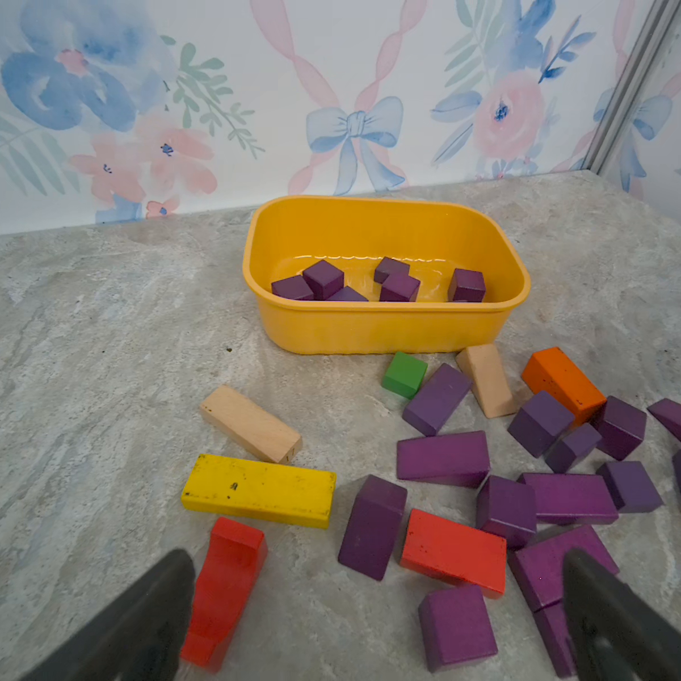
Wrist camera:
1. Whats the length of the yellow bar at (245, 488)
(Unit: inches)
roughly 3.5 in
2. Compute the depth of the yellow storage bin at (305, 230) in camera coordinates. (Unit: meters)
roughly 0.400 m
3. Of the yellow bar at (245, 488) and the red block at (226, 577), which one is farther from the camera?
the yellow bar
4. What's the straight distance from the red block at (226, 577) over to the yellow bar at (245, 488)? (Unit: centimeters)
roughly 4.6 cm
